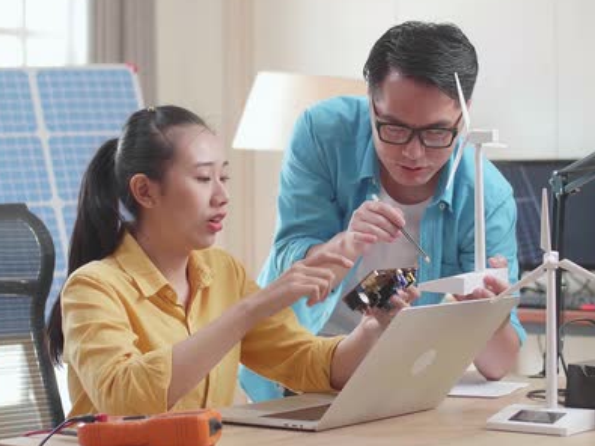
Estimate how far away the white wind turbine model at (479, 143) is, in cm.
198.6
